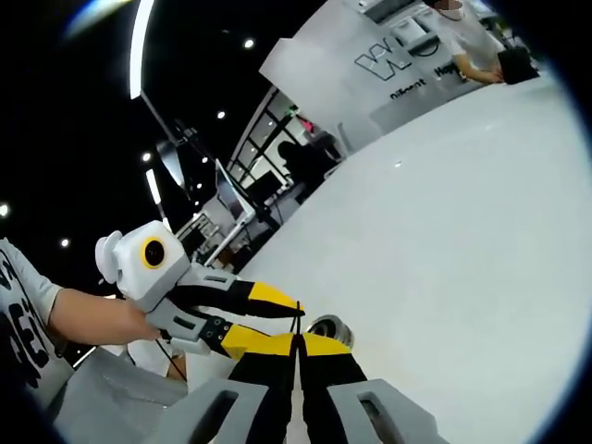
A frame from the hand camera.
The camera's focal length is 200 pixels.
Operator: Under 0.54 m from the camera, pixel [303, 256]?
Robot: yes
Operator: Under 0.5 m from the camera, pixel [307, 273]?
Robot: yes
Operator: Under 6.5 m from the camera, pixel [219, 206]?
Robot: yes
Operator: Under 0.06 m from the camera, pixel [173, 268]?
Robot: no
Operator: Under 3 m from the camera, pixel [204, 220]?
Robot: no
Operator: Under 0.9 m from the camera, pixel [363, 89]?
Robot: no
